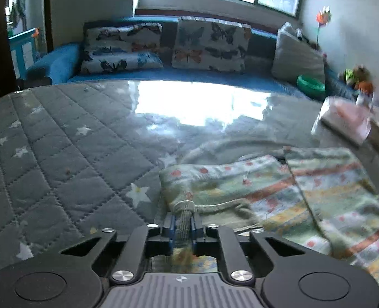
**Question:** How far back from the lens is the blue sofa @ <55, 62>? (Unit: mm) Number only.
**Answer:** 958

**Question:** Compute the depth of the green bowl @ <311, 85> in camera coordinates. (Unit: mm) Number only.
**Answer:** 1425

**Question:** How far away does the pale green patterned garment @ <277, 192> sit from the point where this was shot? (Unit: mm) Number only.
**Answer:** 221

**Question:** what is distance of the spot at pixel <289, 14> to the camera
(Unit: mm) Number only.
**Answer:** 2031

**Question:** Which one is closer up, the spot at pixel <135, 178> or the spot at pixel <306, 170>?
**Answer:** spot at pixel <135, 178>

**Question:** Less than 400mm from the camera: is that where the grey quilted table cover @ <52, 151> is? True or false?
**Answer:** True.

